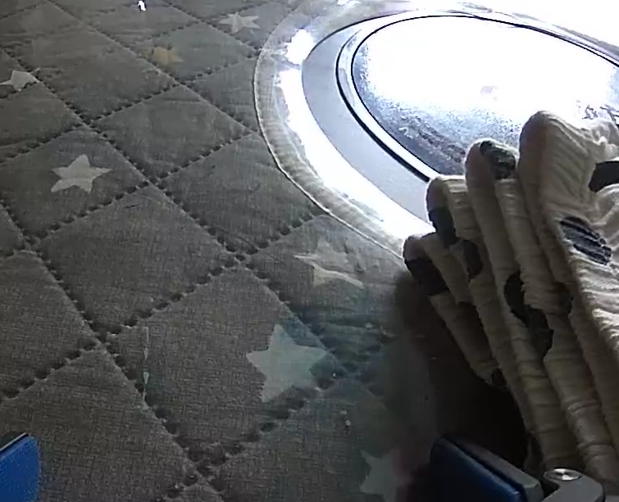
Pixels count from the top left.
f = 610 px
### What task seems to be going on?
It's not certain, but a gripper seems to be approaching a white glove with dark patches, perhaps to pick it up or move it.

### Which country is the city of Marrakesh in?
Marrakesh is in Morocco.

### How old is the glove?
I can't tell the glove's age from a photo.

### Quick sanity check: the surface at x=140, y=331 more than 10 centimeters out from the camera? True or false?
true

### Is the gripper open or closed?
It's open.

